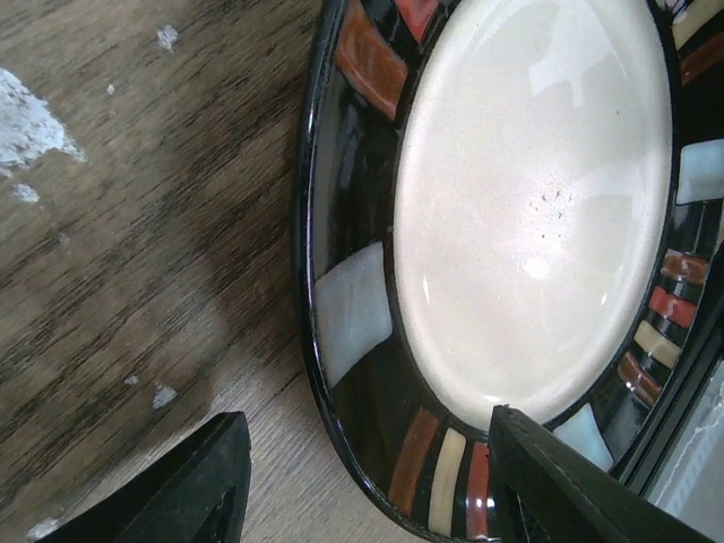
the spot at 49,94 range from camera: 3.0 inches
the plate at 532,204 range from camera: 5.7 inches
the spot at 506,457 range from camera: 3.3 inches
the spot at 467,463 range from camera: 5.3 inches
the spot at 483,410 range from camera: 5.7 inches
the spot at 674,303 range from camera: 8.0 inches
